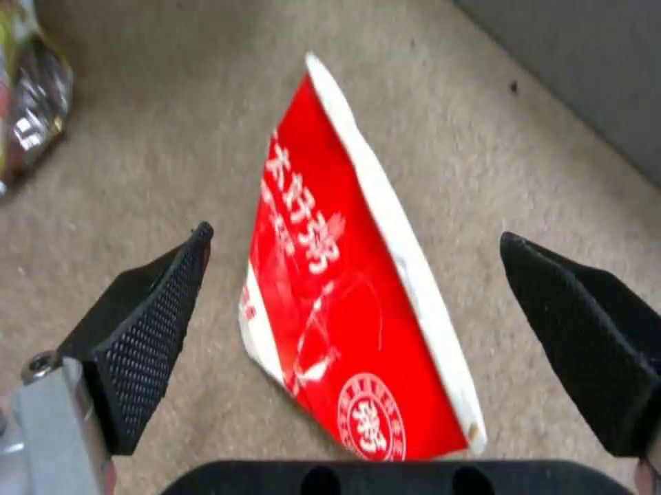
| depth to pixel 597,383 | 8.1 centimeters |
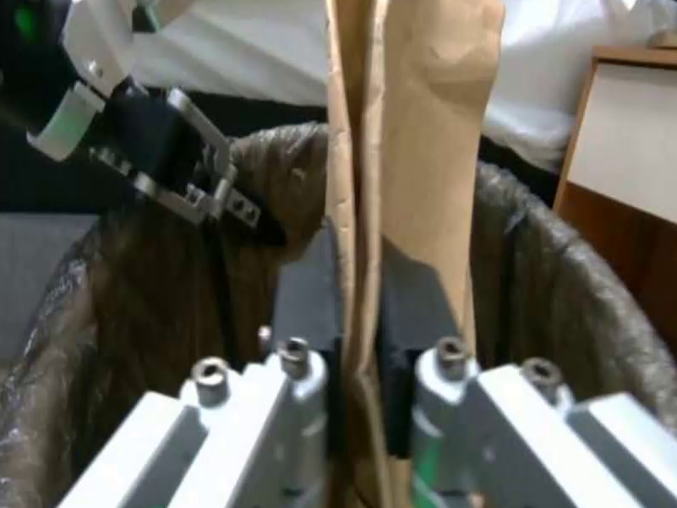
| depth to pixel 513,264 | 24.3 centimeters |
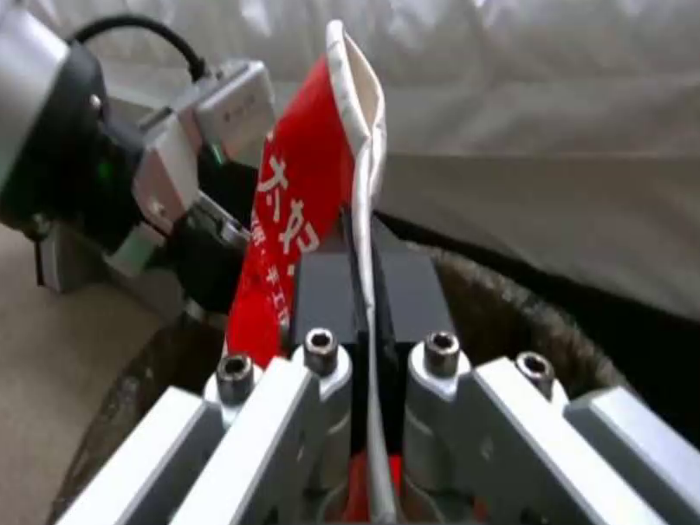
| depth to the garbage at 299,194 | 14.0 centimeters |
